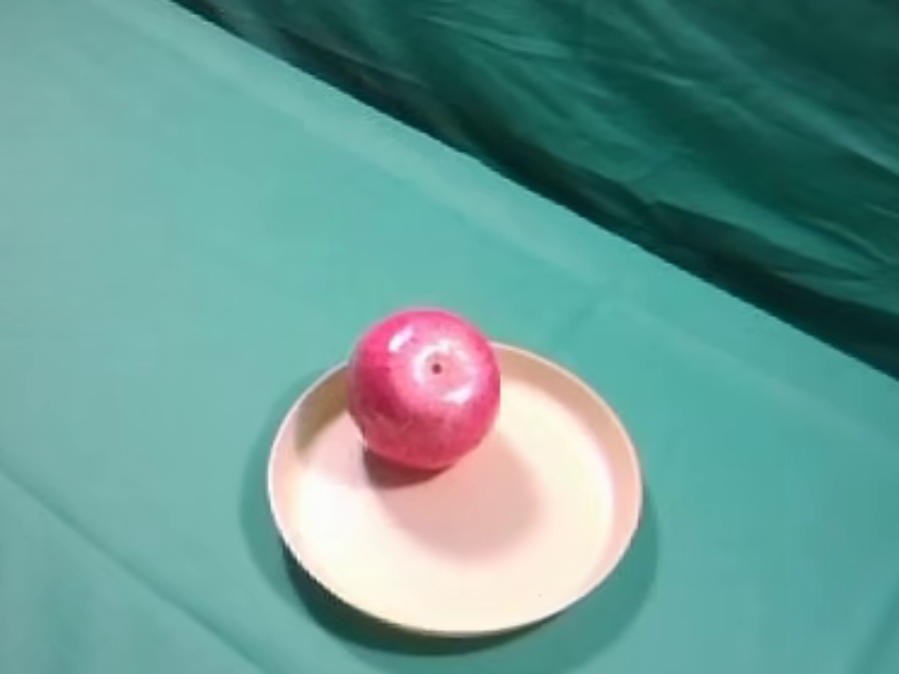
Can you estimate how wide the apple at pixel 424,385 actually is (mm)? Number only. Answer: 70
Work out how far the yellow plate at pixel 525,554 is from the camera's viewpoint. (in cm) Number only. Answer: 57.6
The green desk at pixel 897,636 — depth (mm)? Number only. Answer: 562
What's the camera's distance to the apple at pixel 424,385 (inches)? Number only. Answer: 21.4
